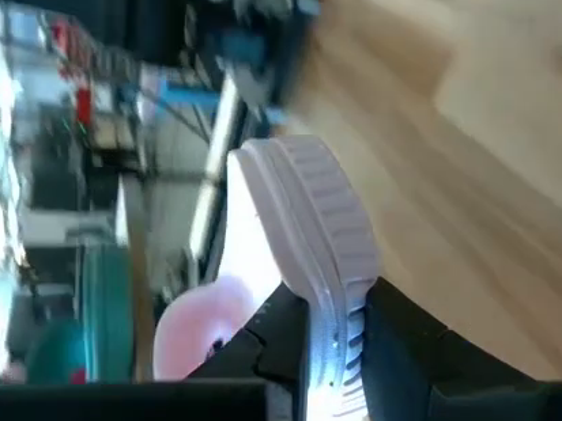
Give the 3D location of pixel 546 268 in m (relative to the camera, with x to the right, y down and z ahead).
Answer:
(0.115, 0.025, 0.184)

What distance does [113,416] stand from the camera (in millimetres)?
35

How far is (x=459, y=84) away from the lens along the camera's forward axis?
0.23 m

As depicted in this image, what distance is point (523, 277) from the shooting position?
0.638 ft

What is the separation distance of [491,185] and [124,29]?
0.33 m

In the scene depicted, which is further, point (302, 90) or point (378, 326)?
point (302, 90)

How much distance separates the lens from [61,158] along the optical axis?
5097 mm

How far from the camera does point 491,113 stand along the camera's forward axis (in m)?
0.21

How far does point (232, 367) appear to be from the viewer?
0.200ft

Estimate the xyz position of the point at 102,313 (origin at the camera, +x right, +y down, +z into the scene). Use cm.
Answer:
(-10.1, 5.8, 25.2)

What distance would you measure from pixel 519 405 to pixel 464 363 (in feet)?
0.07

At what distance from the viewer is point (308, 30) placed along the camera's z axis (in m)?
0.40

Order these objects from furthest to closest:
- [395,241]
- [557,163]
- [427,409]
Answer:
[395,241]
[557,163]
[427,409]

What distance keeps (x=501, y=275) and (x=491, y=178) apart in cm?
4.7

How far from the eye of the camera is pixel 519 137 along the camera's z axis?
199 millimetres

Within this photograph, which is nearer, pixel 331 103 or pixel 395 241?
pixel 395 241

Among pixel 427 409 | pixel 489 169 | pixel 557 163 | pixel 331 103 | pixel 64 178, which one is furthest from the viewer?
pixel 64 178

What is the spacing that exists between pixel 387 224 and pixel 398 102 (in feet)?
0.26

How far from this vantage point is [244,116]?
1.655ft

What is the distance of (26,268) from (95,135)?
1.76 m

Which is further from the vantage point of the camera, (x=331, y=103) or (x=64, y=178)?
(x=64, y=178)

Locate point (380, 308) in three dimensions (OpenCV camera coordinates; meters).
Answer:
(0.019, 0.019, 0.083)

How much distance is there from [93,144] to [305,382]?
5.73 meters
